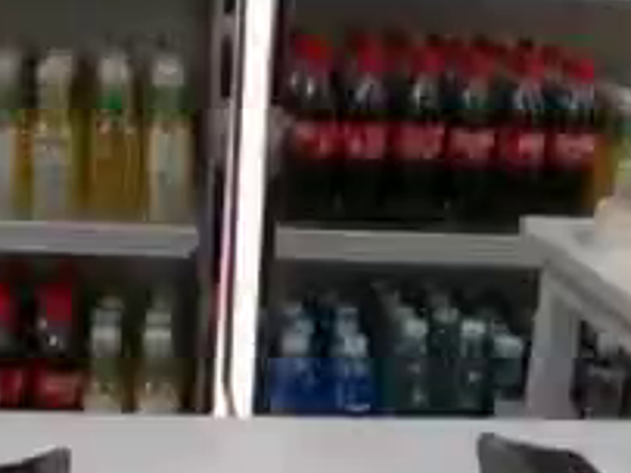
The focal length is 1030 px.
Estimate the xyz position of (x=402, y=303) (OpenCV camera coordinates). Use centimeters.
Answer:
(12.4, 9.8, 151.6)

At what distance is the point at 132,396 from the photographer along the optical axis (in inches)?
54.39

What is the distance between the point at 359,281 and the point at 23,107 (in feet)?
1.894

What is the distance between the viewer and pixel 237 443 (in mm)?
562

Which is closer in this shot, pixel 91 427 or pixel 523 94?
pixel 91 427

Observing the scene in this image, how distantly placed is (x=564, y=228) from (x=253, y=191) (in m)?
0.358

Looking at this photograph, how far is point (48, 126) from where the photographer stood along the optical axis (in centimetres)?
128.6

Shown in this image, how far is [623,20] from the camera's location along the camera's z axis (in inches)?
67.77

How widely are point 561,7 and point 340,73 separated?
1.672 feet

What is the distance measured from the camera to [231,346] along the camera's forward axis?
1258mm

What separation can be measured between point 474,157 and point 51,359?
0.617 metres

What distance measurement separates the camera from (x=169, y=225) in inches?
52.07

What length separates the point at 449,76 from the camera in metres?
1.380

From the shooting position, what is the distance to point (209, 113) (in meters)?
1.218

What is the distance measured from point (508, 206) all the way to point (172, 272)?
506 millimetres

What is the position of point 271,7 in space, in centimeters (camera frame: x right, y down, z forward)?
(-5.1, -25.7, 116.5)

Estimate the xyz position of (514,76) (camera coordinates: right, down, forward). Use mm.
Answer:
(263, -213, 1395)

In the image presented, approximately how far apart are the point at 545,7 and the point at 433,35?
0.236 metres

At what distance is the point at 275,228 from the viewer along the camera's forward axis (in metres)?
1.284
